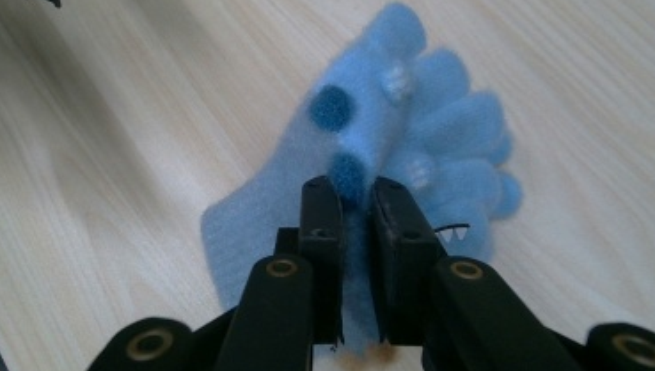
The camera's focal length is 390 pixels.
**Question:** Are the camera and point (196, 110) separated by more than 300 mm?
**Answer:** No.

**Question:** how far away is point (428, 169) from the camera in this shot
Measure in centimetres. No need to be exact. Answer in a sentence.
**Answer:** Point (428, 169) has a depth from the camera of 11 cm.

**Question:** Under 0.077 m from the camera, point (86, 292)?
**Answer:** No.

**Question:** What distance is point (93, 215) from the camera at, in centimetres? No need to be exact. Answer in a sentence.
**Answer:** Point (93, 215) appears at a camera distance of 18 cm.

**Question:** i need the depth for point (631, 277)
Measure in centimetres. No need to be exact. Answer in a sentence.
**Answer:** From the viewpoint of this photo, point (631, 277) is 17 cm away.

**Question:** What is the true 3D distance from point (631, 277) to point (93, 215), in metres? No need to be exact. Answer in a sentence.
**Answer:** The Euclidean distance from point (631, 277) to point (93, 215) measures 0.24 m.

